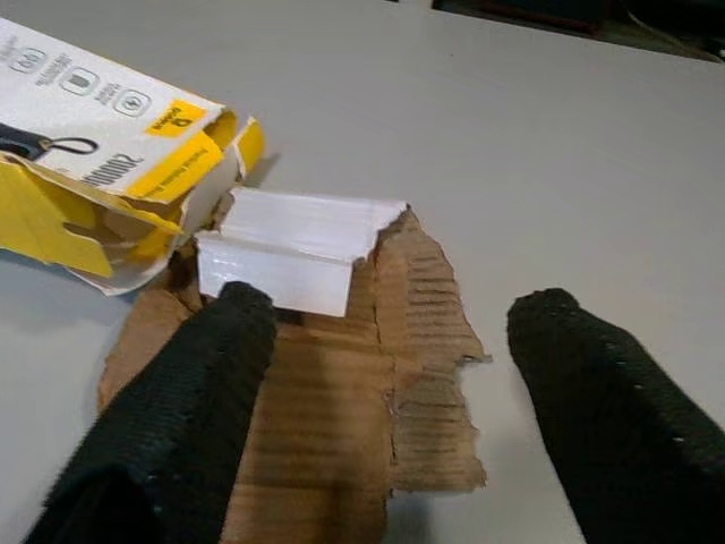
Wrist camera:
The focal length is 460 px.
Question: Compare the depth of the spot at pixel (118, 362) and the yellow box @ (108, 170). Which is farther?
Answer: the yellow box @ (108, 170)

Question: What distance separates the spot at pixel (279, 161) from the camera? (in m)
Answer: approximately 0.213 m

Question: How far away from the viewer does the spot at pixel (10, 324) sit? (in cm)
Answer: approximately 13.2 cm

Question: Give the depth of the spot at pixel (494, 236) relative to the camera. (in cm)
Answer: approximately 19.0 cm

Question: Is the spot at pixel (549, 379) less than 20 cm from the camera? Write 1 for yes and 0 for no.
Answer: 1

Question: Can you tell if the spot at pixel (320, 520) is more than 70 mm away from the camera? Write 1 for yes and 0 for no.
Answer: 1

